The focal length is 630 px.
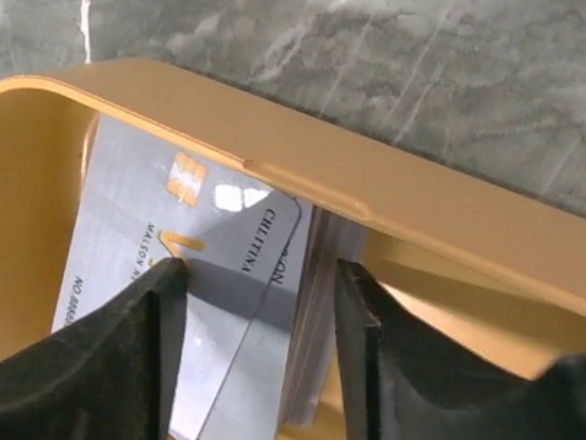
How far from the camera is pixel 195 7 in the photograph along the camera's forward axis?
159 mm

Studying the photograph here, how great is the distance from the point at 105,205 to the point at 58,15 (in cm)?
6.5

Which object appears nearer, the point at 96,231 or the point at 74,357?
the point at 74,357

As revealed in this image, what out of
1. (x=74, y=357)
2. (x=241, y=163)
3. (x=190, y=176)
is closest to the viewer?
(x=74, y=357)

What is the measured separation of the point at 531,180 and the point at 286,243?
55 millimetres

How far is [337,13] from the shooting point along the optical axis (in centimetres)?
14.3

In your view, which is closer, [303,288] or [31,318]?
[303,288]

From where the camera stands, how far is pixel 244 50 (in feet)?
0.51

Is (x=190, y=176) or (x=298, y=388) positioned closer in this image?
(x=190, y=176)

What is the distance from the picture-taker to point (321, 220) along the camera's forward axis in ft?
0.44

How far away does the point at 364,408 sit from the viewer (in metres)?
0.09

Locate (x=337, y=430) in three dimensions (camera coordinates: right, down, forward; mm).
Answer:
(12, 59, 180)

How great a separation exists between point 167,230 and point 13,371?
0.07m

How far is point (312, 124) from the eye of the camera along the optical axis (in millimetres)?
139

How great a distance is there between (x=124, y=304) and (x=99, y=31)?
0.10 m

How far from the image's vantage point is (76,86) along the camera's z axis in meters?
0.13

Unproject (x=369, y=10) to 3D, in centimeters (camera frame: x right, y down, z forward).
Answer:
(1.7, -4.7, 13.9)

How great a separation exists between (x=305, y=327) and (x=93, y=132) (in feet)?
0.26

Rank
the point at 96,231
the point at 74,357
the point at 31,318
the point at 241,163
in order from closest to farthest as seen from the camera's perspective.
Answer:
the point at 74,357 → the point at 241,163 → the point at 96,231 → the point at 31,318

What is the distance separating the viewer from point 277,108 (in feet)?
0.47

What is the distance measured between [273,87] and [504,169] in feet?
0.19

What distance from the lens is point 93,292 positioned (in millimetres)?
170

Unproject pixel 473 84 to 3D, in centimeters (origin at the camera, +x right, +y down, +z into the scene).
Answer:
(3.9, -2.9, 13.5)
